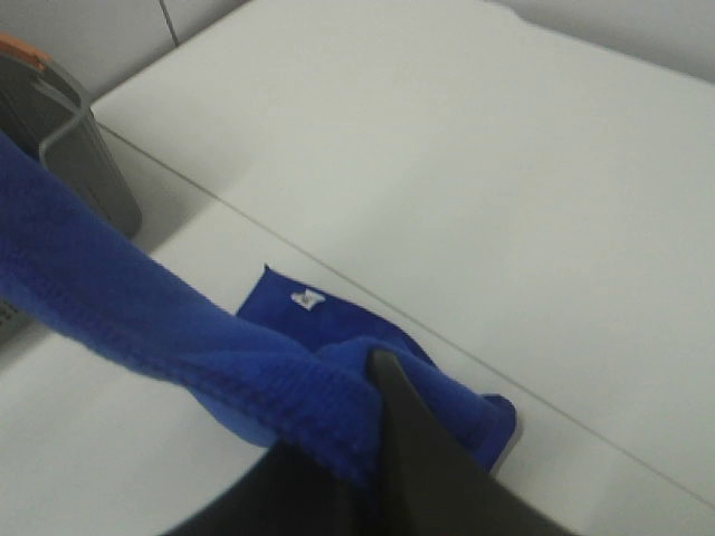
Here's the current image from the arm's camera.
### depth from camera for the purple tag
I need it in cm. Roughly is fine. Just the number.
can't see any purple tag

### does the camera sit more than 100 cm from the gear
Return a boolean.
not found

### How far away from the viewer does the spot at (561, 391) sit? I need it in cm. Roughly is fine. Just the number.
54

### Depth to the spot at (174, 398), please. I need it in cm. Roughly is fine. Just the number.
56

